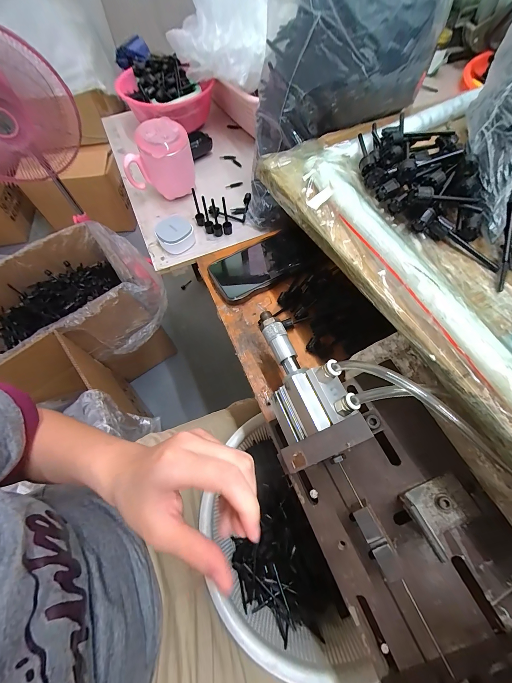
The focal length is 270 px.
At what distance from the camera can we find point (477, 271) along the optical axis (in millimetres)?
225

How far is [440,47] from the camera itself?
2.031 feet

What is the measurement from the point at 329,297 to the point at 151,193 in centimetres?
37.3

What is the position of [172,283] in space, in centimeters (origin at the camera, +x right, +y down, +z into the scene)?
(-39.7, -27.4, 131.0)

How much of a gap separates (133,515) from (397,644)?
0.231 meters

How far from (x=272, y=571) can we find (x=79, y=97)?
1.754 metres

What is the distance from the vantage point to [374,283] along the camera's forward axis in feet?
0.734

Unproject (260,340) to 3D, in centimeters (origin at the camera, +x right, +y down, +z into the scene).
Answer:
(0.6, -0.1, 36.5)

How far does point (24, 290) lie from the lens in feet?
2.929

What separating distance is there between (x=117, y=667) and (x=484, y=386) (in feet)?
1.249

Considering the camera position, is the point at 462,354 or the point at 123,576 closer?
the point at 462,354

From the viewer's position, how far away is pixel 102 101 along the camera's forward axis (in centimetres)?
116.6

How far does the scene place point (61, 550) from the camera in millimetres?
229

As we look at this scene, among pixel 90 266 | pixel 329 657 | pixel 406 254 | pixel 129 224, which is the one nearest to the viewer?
pixel 406 254

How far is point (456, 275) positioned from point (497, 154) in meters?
0.110

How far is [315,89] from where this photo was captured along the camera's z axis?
30.1 centimetres

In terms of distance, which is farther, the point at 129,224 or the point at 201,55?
the point at 129,224

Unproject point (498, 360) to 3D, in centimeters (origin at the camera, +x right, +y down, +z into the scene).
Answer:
(15.2, 1.2, 17.2)

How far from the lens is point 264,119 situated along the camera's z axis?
36.7cm

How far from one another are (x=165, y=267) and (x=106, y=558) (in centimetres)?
37.3

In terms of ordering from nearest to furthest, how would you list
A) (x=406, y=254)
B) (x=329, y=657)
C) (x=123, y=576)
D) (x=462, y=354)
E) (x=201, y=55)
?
(x=462, y=354) → (x=406, y=254) → (x=123, y=576) → (x=329, y=657) → (x=201, y=55)

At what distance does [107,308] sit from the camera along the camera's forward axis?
741 mm

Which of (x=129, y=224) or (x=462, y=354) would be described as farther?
(x=129, y=224)
